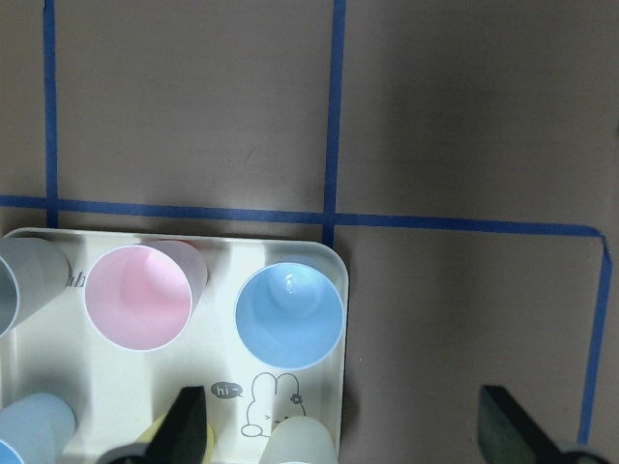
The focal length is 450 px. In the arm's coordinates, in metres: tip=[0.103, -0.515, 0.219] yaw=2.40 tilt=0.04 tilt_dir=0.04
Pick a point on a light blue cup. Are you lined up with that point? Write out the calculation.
Light blue cup: pixel (288, 304)
Going straight down, the gripper lands at: (334, 268)
Offset right in the picture: about -0.038 m
Offset up in the picture: about -0.031 m
Picture right, in the arm's axes = (cos(yaw), sin(yaw)) = (cos(2.40), sin(2.40)) = (-0.737, 0.675)
Picture up, in the arm's axes = (-sin(yaw), cos(yaw)) = (-0.675, -0.737)
Move = offset right * picture right + offset up * picture up = -0.038 * (-0.737, 0.675) + (-0.031) * (-0.675, -0.737) = (0.049, -0.003) m
Target = tip + move = (0.103, -0.515) + (0.049, -0.003) = (0.152, -0.518) m
Length of the move = sqrt(0.049^2 + (-0.003)^2) = 0.049 m
Lined up (within 0.02 m)? 0.049 >= 0.02, so no
